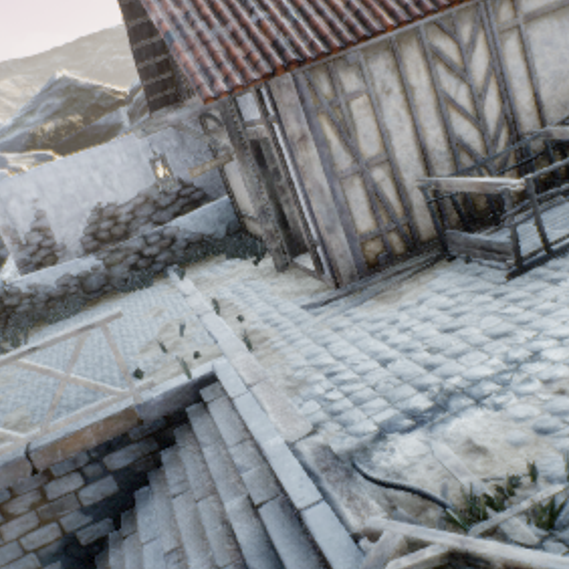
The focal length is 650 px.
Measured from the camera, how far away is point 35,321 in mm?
13622

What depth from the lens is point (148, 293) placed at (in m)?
12.6

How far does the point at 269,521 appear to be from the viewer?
4.99 meters

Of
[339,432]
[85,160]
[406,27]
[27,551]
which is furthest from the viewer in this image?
[85,160]

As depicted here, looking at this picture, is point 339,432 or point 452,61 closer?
point 339,432

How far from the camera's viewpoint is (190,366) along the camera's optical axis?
815cm

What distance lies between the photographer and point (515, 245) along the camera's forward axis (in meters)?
7.08

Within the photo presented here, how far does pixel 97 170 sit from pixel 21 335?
12.6 feet

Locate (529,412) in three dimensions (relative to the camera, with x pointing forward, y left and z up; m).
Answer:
(4.93, -1.81, -0.95)

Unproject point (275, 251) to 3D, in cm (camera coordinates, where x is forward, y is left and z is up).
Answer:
(1059, 18, 54)

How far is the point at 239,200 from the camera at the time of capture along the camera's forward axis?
42.6 ft

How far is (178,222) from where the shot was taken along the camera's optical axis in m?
13.7

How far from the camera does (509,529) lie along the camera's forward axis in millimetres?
3880

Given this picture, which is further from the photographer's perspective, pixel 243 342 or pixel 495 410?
pixel 243 342

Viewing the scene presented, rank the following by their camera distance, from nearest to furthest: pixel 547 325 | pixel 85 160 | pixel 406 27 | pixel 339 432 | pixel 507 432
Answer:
pixel 507 432
pixel 339 432
pixel 547 325
pixel 406 27
pixel 85 160

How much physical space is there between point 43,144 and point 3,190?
1487 cm

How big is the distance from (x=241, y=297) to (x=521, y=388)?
5571 millimetres

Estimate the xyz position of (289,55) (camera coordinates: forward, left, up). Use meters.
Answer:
(7.81, -0.04, 2.75)

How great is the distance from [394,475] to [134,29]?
941 centimetres

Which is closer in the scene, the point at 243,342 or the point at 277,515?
the point at 277,515

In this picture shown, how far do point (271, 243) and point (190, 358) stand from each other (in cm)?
287

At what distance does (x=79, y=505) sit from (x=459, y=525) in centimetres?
530

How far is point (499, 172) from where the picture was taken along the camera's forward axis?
8654 millimetres
